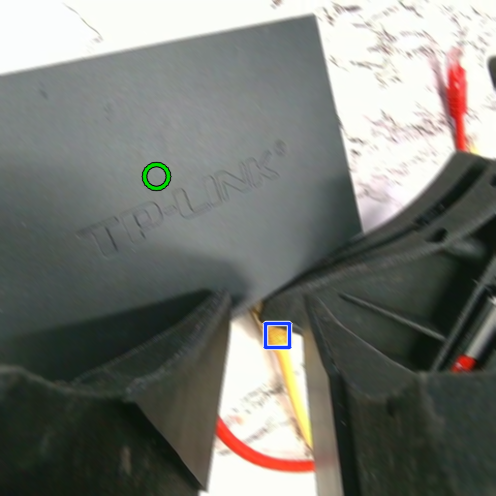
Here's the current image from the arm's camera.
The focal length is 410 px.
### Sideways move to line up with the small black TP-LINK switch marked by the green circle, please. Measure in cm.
About 3.4 cm left.

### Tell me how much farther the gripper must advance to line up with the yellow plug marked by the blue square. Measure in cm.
1.2 cm from the fingertips.

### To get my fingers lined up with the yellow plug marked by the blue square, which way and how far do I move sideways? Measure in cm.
Roughly 0.4 cm right for the yellow plug marked by the blue square.

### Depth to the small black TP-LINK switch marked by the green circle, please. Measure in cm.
Estimated at 12.9 cm.

